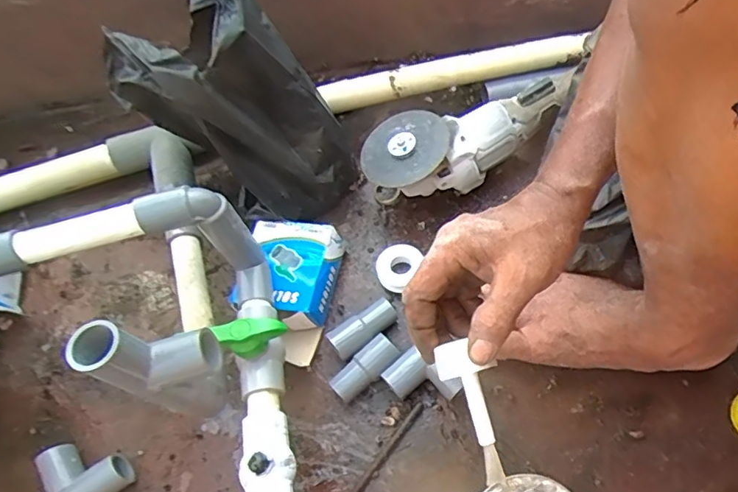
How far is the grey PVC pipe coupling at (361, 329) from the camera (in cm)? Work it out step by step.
Opposite edges: (333, 349), (394, 307)
Real size across the view ≈ 7.7 cm
Size in the image = √((394 − 333)² + (349 − 307)²) = 74 px
Focal length ≈ 540 px
Distance from the camera = focal length × real size ÷ size in the image = 540 × 7.7 ÷ 74 = 56.2 cm
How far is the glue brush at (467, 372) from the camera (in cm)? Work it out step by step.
Opposite edges: (443, 343), (504, 479)
Real size across the view ≈ 10.5 cm
Size in the image = √((504 − 443)² + (479 − 343)²) = 149 px
Distance from the camera = focal length × real size ÷ size in the image = 540 × 10.5 ÷ 149 = 38.1 cm
